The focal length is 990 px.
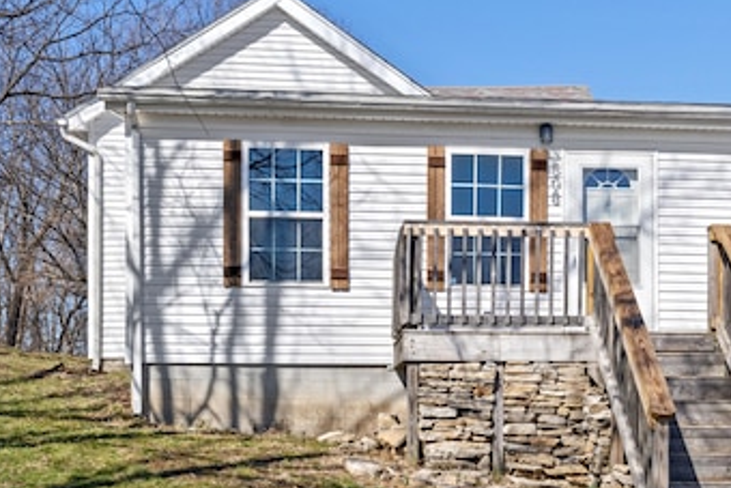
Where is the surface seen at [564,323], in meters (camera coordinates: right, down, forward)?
(1.89, 0.75, 9.25)

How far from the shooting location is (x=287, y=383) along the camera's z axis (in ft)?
35.2

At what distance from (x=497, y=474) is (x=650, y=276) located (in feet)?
10.8

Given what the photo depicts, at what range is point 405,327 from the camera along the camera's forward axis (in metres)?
9.32

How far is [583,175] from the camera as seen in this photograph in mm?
11080

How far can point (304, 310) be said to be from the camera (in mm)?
10784

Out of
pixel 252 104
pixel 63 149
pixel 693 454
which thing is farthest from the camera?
pixel 63 149

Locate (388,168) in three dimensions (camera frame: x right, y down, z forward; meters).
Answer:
(0.26, -0.82, 11.03)

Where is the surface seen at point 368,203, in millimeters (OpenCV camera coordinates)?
(44, -444, 10993)

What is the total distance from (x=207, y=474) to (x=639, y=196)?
5700mm

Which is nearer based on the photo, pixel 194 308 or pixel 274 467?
pixel 274 467

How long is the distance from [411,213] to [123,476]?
426 cm

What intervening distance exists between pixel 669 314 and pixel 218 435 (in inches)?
201

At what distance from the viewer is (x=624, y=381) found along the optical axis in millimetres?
8015

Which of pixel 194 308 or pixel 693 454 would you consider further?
pixel 194 308

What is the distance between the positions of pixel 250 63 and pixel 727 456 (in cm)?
777

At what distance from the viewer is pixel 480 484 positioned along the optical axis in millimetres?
8745

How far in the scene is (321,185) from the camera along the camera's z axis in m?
11.0

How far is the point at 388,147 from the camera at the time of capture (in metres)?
11.0

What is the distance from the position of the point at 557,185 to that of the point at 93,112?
7.46 m

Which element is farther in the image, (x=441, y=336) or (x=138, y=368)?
(x=138, y=368)

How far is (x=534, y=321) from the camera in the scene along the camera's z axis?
9.22 meters

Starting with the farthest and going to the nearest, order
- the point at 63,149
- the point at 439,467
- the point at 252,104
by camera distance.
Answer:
1. the point at 63,149
2. the point at 252,104
3. the point at 439,467
